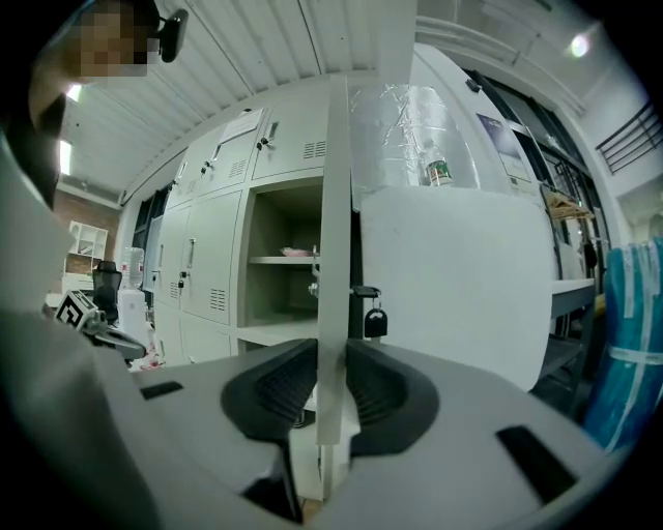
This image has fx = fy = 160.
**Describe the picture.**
A fisheye view shows a gripper at the edge of an open locker door, with pale metal lockers, a water dispenser and an office chair on the left, and a blue wrapped bundle on the right.

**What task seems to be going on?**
Gripping the locker door's edge to move it

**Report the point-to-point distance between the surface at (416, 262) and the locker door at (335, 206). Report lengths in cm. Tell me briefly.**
About 20.7 centimetres.

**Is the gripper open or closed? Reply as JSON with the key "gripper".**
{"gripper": "closed"}

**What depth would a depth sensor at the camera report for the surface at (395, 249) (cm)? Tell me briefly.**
Roughly 26.2 centimetres from the viewpoint.

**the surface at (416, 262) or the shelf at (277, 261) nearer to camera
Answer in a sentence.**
The nearer one is the surface at (416, 262).

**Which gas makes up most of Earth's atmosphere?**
Nitrogen

